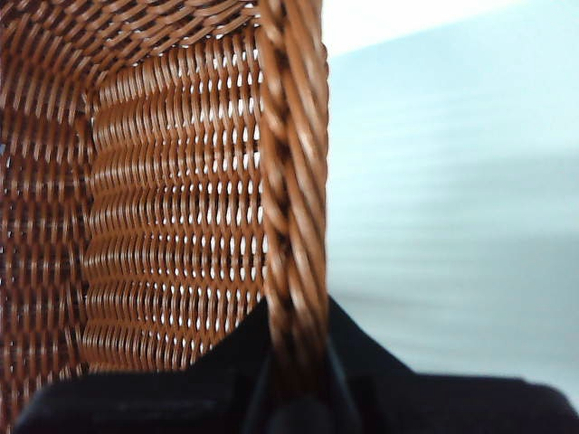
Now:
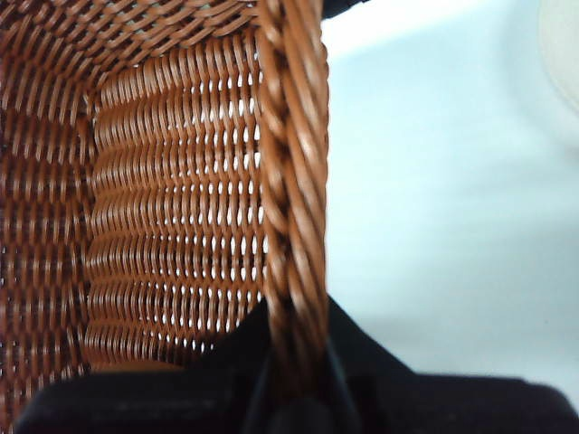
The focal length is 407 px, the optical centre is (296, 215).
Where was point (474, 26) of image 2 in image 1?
out of view
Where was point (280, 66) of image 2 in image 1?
moved
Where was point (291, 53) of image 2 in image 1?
moved
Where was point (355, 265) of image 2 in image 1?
[449, 216]
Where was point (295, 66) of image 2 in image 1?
moved
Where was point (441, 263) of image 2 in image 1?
[564, 223]
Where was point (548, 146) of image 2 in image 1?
out of view
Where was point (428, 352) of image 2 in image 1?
[537, 321]
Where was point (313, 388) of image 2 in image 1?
on the gripper
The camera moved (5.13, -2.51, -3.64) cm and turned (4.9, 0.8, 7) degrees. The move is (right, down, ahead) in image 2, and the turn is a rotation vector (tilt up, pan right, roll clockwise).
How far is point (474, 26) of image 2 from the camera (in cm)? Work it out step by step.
In image 1: out of view, so can't triangulate
Depth ≈ 30.0 cm
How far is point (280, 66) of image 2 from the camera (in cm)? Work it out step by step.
In image 1: it moved, so can't triangulate
Depth ≈ 9.6 cm
